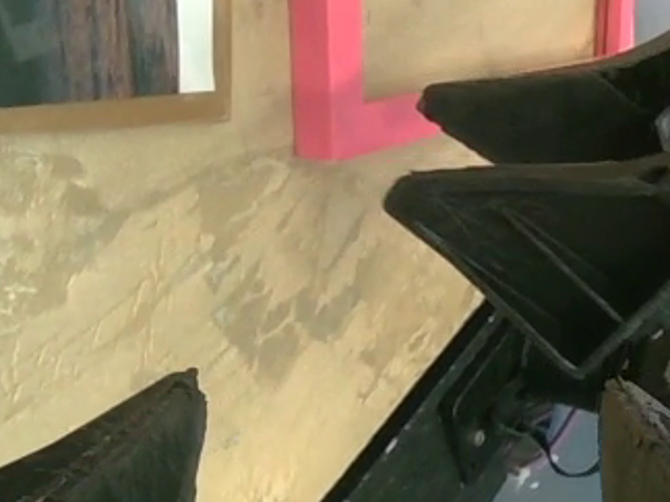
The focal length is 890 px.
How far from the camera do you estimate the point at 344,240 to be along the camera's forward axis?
1.320ft

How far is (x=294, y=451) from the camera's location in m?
0.397

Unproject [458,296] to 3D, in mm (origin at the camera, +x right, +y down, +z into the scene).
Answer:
(70, 25, 495)

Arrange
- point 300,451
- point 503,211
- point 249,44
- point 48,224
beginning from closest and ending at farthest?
point 503,211 → point 48,224 → point 249,44 → point 300,451

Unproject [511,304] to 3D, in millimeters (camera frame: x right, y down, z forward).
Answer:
(54, 16, 264)

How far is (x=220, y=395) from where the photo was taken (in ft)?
1.159

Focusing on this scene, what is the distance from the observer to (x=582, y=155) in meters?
0.335

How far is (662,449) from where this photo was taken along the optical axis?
10.4cm

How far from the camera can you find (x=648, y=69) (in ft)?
1.030

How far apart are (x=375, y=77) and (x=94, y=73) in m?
0.151

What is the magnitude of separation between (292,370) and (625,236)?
0.181m

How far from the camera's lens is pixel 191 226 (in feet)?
1.072

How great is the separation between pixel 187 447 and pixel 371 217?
28.4 cm

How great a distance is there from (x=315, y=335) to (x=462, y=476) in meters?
0.188

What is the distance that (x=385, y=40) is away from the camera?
0.399m

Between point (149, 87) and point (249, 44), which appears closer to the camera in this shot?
point (149, 87)

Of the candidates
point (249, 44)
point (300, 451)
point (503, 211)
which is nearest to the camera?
point (503, 211)

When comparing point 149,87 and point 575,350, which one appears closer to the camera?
point 575,350

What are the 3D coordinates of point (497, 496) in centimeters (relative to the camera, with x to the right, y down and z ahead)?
(10.9, 16.4, 58.4)

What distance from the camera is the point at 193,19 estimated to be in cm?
30.5

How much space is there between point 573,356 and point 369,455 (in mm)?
216

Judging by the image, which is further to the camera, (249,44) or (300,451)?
(300,451)

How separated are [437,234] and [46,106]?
12.0 cm
